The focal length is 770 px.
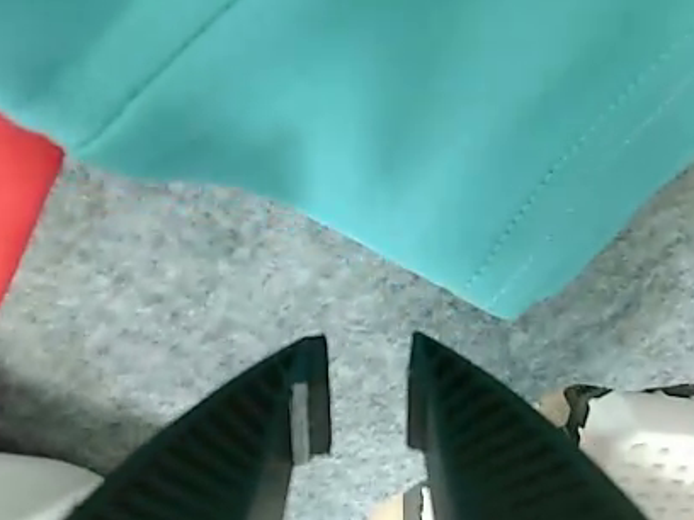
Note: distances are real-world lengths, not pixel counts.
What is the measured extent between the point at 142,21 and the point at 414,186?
0.05 m

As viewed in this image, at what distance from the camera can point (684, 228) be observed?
0.17 meters

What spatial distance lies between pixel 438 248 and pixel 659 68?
51 mm

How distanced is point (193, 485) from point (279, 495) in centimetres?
1.8

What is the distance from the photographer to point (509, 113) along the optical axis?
0.424ft

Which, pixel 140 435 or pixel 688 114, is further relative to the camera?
pixel 140 435

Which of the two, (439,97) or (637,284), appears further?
(637,284)

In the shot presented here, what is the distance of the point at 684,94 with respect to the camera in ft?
0.45

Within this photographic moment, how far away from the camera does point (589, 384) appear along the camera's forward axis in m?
0.21

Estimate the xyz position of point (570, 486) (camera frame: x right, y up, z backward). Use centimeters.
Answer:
(2.7, -2.8, -9.4)

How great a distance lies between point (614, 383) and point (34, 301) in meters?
0.14

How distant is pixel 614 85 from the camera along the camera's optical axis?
5.24 inches

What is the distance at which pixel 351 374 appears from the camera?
0.18 metres

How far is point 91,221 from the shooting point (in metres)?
0.14

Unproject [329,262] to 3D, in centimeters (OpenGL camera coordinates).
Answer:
(-0.4, 0.0, -15.5)

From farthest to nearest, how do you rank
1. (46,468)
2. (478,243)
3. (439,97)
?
(46,468)
(478,243)
(439,97)

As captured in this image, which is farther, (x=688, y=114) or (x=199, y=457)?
(x=688, y=114)

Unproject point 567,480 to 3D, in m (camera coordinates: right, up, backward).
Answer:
(0.027, -0.027, -0.095)

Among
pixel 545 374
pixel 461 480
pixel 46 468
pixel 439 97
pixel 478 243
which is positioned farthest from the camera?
pixel 545 374

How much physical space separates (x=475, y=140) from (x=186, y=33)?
5.3 cm

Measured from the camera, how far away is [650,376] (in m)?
0.21

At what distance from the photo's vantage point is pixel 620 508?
0.09 metres

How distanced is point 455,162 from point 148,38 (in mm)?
56
